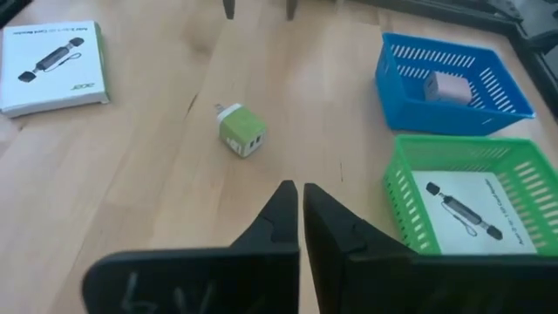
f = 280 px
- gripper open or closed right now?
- It looks closed, with the two dark fingers together at the bottom center.
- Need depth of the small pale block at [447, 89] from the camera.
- Approximately 34.1 centimetres
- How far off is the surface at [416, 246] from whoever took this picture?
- Approximately 23.2 centimetres
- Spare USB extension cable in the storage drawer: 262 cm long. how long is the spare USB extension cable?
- The spare USB extension cable is 262 cm long.
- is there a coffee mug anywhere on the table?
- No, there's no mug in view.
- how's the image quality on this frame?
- It's a bit soft and low-res, but bright enough to make out the main objects.
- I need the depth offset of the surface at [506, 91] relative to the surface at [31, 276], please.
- Approximately 13.4 centimetres
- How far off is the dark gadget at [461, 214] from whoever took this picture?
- Approximately 26.4 centimetres
